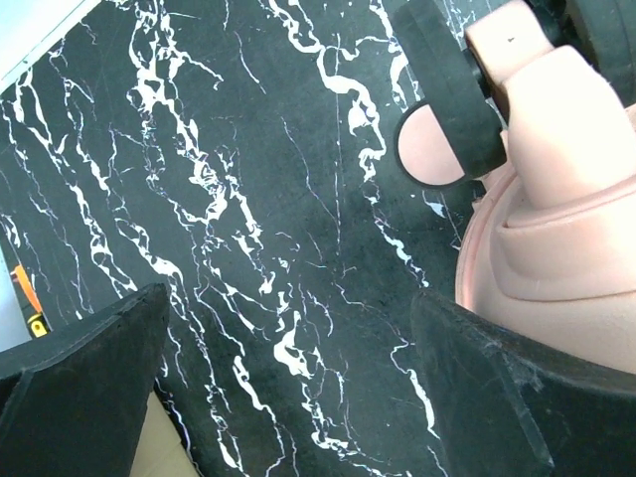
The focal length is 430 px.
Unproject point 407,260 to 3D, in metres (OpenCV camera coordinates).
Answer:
(0.065, 0.016, 0.315)

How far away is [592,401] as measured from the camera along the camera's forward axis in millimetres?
62

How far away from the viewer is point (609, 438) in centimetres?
5.9

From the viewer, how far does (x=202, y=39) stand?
33.6 cm

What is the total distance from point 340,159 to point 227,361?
8.02 inches

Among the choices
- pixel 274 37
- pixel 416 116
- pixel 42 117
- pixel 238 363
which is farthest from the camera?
pixel 42 117

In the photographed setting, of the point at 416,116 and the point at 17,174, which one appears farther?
the point at 17,174

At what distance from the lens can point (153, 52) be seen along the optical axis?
352 mm

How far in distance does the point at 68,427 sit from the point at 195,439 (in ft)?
1.21

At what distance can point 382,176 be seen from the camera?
31.1 centimetres

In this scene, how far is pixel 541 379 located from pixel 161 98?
1.175 ft

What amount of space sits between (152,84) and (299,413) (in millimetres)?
307

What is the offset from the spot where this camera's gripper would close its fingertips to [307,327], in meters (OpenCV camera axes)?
(0.001, 0.053, 0.200)

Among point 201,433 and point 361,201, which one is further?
point 201,433

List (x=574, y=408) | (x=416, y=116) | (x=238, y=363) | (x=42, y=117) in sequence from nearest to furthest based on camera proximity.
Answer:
(x=574, y=408)
(x=416, y=116)
(x=238, y=363)
(x=42, y=117)

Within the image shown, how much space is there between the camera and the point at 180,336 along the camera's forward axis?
392mm

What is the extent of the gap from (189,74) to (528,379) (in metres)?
0.34

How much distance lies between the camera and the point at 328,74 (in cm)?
31.0

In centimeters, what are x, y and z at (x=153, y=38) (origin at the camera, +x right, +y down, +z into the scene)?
(-13.7, -16.7, 35.0)

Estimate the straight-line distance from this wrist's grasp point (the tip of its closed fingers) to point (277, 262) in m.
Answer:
0.20

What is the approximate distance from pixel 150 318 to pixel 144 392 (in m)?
0.02

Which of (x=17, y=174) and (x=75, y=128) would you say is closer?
(x=75, y=128)

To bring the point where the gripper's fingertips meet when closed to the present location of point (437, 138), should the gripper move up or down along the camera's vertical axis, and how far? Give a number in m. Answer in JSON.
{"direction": "up", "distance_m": 0.087}

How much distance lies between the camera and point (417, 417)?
332 millimetres

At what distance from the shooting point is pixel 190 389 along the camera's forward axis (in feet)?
1.31

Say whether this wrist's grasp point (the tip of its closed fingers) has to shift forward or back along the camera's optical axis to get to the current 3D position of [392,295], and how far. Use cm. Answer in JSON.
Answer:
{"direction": "forward", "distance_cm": 17.4}

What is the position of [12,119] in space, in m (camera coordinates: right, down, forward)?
(-0.308, -0.120, 0.413)
